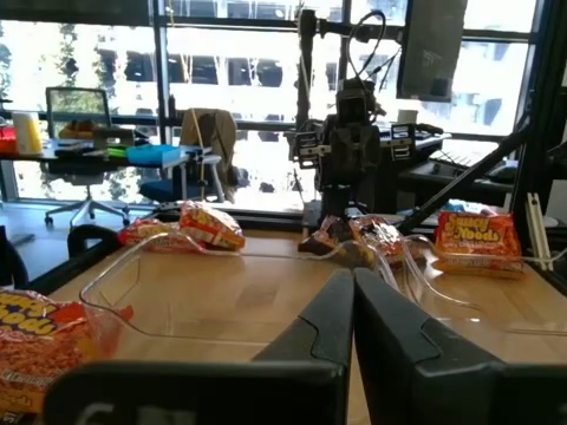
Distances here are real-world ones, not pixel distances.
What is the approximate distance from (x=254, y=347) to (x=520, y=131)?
0.604m

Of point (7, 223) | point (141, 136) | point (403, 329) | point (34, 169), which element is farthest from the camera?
point (34, 169)

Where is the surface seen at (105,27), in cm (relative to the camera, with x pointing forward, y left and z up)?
(330.8, 147.6, 154.3)

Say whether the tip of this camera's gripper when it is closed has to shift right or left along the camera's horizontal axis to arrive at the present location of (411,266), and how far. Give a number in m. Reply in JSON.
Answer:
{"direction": "right", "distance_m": 0.185}

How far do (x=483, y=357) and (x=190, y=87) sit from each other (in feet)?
12.019

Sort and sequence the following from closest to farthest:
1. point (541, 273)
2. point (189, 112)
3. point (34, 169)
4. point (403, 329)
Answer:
point (403, 329) → point (541, 273) → point (189, 112) → point (34, 169)

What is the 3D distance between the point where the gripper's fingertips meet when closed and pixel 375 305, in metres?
0.029

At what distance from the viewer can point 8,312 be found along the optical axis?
335 millimetres

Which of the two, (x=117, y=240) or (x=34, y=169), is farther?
(x=34, y=169)

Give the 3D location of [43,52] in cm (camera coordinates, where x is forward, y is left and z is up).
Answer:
(338.6, 202.2, 135.2)

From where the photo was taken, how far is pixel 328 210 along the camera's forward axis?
2.459ft

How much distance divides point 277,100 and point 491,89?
6.348ft

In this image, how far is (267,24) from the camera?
3261 mm

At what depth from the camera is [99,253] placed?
62.1cm

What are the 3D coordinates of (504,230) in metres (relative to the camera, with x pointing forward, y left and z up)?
(0.585, -0.356, -0.029)

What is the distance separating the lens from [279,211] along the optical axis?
33.06 inches

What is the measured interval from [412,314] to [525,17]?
398.0 centimetres

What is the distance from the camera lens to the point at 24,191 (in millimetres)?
3683

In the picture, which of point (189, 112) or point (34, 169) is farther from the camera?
point (34, 169)

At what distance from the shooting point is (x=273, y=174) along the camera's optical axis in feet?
11.361

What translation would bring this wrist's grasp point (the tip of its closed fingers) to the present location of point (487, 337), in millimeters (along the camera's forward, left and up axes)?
(323, -222, -127)

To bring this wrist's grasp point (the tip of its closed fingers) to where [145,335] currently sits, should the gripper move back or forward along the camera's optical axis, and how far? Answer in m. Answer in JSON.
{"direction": "forward", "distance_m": 0.321}

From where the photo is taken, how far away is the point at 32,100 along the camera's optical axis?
348.3cm

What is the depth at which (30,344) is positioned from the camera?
30.2cm

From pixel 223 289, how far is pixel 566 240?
676 millimetres

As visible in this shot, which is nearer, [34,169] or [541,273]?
[541,273]

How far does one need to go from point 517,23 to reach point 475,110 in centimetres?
76.9
